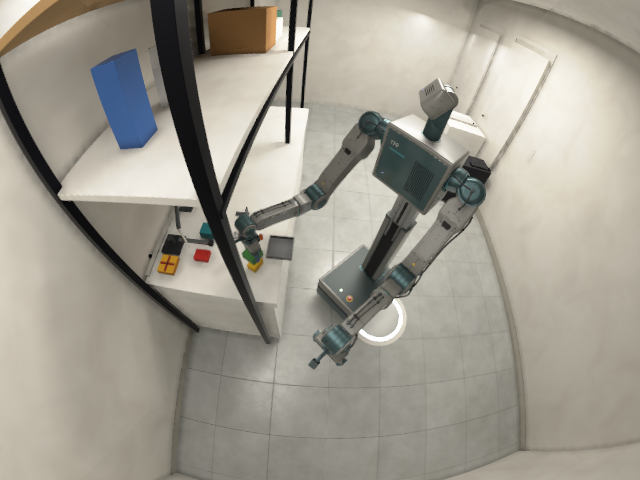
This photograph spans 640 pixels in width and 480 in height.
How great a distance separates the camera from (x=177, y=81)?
0.885 feet

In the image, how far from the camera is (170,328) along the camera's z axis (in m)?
1.383

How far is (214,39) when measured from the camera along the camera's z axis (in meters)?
1.048

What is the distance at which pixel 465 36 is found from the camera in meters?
2.576

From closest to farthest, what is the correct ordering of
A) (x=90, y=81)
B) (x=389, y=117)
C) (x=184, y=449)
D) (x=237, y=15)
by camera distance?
1. (x=90, y=81)
2. (x=237, y=15)
3. (x=184, y=449)
4. (x=389, y=117)

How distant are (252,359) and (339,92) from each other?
409.2 centimetres

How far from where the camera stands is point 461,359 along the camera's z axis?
179.5 cm

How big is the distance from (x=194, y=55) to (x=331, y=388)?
97.85 inches

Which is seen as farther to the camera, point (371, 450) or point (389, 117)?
point (389, 117)

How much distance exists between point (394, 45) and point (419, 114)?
140.2cm

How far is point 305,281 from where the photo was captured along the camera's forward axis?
2106mm

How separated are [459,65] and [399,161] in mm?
3837

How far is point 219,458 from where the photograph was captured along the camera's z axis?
3.974 feet

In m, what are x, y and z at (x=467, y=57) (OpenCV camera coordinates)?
(2.231, -2.760, 2.625)

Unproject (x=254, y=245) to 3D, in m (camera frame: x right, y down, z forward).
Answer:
(-0.265, 0.022, 0.995)

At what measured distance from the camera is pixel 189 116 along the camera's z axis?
32.2 centimetres

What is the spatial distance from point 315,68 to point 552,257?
13.429ft

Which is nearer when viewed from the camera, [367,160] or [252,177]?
[252,177]

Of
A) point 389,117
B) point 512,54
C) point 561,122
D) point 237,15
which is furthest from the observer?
point 389,117

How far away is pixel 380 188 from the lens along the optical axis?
285.7cm

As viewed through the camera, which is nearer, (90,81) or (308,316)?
(90,81)

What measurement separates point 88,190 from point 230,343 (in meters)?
1.569

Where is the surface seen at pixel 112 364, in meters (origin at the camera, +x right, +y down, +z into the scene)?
(-0.950, 0.570, 0.771)
